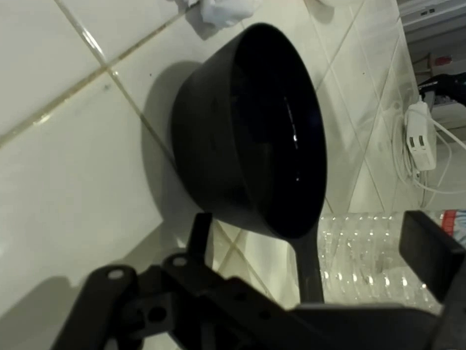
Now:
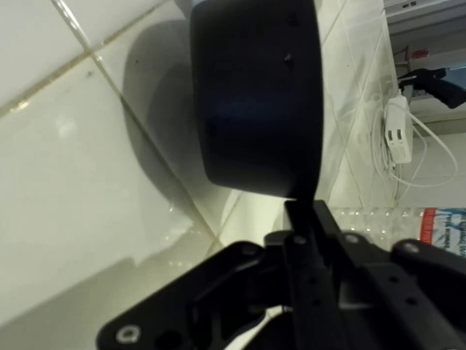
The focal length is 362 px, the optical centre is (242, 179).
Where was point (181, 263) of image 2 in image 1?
hidden
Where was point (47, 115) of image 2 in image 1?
[67, 126]
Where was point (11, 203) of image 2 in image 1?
[35, 208]
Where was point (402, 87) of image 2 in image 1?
[423, 93]
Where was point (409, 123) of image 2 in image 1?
[432, 129]
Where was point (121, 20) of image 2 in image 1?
[135, 37]
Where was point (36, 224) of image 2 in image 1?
[58, 228]
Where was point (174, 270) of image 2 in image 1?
hidden
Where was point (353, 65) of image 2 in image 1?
[369, 73]
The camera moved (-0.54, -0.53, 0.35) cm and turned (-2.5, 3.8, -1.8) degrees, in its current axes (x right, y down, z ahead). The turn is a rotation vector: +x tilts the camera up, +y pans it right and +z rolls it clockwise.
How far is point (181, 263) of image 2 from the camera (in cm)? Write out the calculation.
Match in image 1: hidden, so can't triangulate
Depth: about 18.3 cm
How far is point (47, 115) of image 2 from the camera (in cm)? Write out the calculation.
Match in image 1: (67, 126)
Lens distortion: small
With the camera's turn undone = (67, 126) rotated by (2.5, -3.8, 1.8) degrees = (37, 101)
Disparity in y = 101 - 115 = -14 px
Pixels from centre = 101 - 179 = -78 px
Depth = (focal length * move down - pixels from centre * move ahead) / disparity = (362 * (-0.53) - (-78) * 0.35) / (-14) = (-191.86 - (-27.3)) / (-14) = -164.56 / (-14) = 11.8 cm
